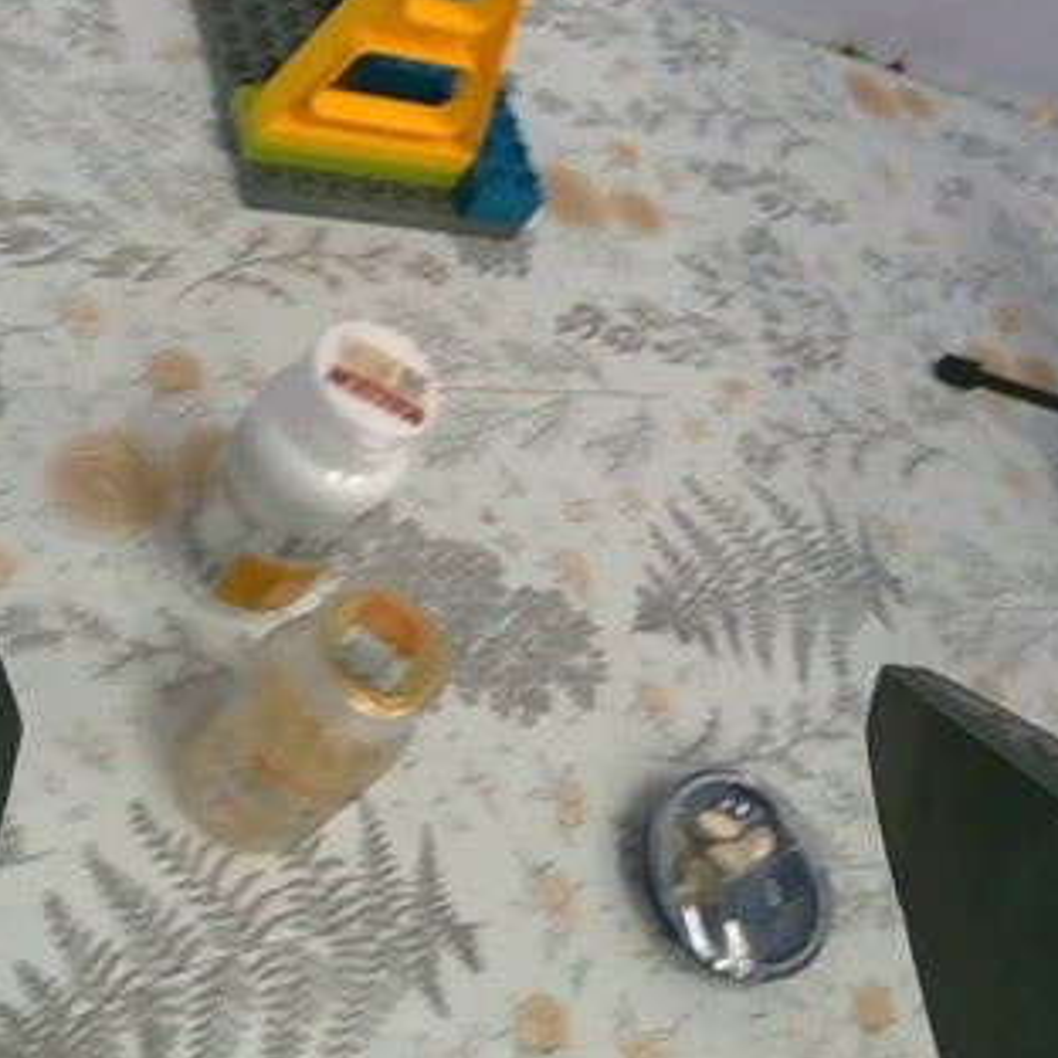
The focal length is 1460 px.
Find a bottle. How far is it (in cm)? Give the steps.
Location: (327, 439)
Endpoints: (248, 415), (364, 514)
Size in pixels = √((364 - 248)² + (514 - 415)²) = 153 px
Physical size ≈ 4.3 cm
Distance from the camera = focal length · physical size / size in pixels = 1460 · 4.3 / 153 = 41.0 cm
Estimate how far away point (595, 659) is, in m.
0.543
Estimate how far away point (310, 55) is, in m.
0.546
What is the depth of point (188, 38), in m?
0.610
